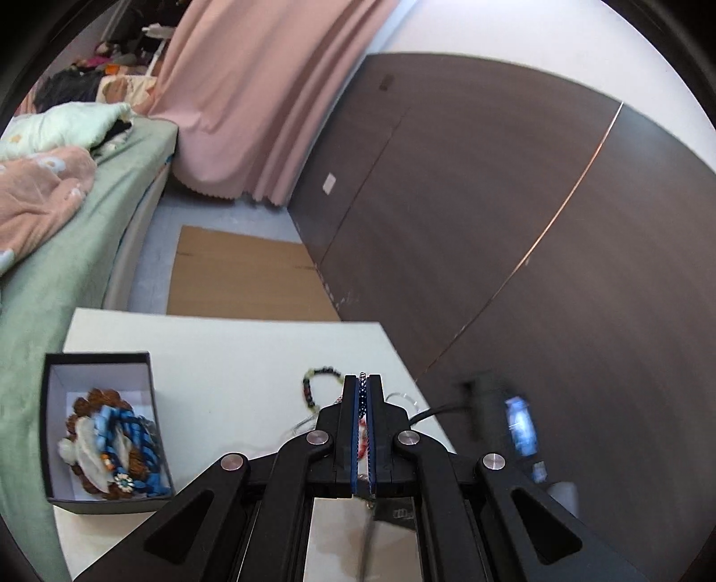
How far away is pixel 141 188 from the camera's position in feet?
1.722

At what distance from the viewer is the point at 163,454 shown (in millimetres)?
129

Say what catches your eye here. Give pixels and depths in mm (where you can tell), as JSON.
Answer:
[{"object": "black box", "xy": [103, 430]}, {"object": "dark panelled wall", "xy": [492, 224], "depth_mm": 634}]

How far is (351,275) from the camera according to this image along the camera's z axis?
3.623ft

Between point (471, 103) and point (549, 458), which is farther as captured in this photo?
point (471, 103)

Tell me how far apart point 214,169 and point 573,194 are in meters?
1.516

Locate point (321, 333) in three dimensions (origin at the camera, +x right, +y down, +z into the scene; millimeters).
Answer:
(-53, 30, 372)

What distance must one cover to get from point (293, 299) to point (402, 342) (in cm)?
49.2

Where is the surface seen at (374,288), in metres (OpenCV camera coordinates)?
(0.052, -0.083, 0.989)

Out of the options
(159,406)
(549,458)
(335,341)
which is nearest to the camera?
(159,406)

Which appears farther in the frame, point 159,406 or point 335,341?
point 335,341

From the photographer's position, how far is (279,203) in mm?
1585

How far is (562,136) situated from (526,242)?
320mm

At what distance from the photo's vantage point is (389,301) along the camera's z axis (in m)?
0.925

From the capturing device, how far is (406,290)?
870 millimetres

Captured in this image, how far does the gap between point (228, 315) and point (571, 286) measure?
100.5 cm

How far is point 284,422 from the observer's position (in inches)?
9.98

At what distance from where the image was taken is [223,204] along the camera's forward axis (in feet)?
4.589
